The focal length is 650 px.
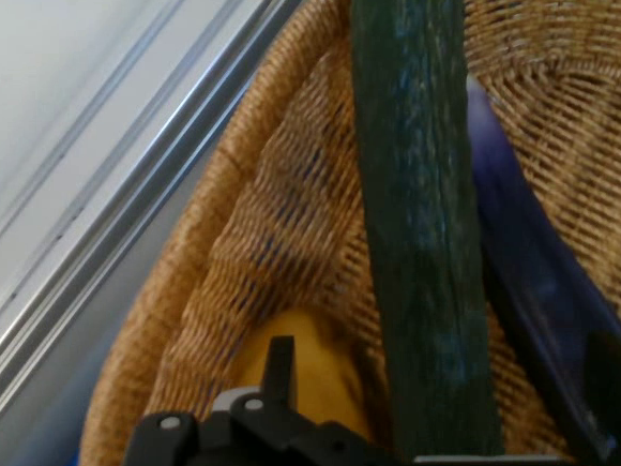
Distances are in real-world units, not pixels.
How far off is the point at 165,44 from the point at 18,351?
0.623 feet

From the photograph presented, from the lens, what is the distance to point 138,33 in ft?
1.232

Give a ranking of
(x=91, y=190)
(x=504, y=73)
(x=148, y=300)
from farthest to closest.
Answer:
(x=91, y=190)
(x=504, y=73)
(x=148, y=300)

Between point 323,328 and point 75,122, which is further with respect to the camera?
point 75,122

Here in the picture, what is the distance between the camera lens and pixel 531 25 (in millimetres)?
300

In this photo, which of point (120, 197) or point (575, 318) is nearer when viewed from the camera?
point (575, 318)

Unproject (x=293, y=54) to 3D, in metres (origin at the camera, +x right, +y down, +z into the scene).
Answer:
(-0.007, -0.073, 0.265)

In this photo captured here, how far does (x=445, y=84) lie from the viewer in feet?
0.662

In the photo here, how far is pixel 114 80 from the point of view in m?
0.374

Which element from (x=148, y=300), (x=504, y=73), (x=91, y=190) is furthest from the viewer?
(x=91, y=190)

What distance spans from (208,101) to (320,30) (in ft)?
0.402

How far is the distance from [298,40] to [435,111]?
8.7 centimetres

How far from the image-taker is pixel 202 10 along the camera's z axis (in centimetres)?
37.1

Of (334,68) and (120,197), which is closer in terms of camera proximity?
(334,68)

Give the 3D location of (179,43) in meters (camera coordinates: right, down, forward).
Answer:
(-0.074, -0.108, 0.371)

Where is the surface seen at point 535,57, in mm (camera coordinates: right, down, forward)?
(105, -82, 304)

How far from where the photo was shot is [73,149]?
0.371 meters

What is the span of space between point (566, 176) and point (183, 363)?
0.186 meters

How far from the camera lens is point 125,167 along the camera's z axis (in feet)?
1.211

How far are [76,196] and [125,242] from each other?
0.121 ft

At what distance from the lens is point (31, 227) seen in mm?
366

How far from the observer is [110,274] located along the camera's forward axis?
376 mm

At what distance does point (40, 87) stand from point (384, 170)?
0.253 meters
